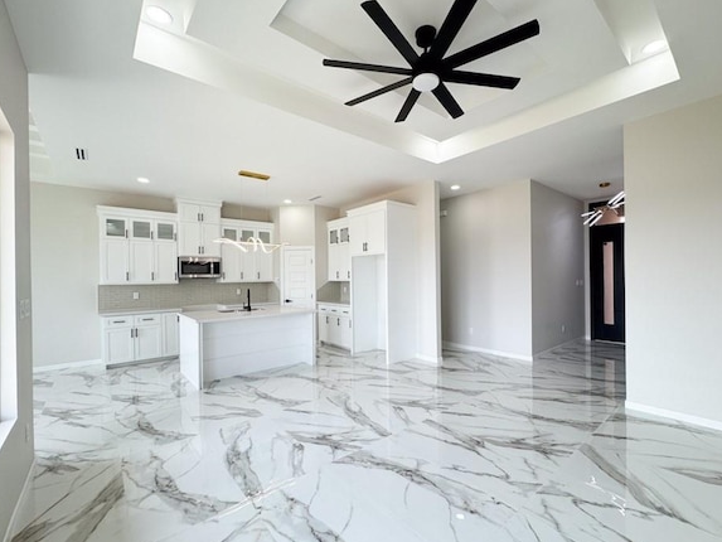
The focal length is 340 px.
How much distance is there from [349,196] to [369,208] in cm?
98

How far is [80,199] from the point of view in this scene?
17.6ft

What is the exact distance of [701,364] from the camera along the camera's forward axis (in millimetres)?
2910

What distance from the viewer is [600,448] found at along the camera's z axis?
2566mm

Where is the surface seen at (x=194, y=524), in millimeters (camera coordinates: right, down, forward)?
(-904, 1389, 1866)

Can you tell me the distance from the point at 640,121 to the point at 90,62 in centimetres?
464

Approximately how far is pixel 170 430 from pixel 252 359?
1706 mm

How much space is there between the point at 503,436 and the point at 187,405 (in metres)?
3.12

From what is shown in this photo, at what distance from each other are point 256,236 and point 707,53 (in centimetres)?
635

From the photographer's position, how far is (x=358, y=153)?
408 centimetres

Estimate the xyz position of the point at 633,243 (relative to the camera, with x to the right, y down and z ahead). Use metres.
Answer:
(2.71, -0.27, 3.30)

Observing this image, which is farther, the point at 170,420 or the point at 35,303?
the point at 35,303

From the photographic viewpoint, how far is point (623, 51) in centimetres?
250

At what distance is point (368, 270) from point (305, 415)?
309 cm

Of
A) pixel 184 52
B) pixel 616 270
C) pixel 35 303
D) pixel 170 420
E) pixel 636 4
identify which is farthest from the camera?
pixel 616 270

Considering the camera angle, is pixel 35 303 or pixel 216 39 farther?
pixel 35 303

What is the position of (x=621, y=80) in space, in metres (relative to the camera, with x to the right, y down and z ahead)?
(2.26, -1.64, 2.90)

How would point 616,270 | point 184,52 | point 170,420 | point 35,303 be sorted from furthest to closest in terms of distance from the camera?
point 616,270
point 35,303
point 170,420
point 184,52

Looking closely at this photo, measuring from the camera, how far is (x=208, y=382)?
4286mm

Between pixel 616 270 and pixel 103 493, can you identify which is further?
pixel 616 270

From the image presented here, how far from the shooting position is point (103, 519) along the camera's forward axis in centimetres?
194

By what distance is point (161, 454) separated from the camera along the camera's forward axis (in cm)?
262

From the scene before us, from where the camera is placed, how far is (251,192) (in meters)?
5.87
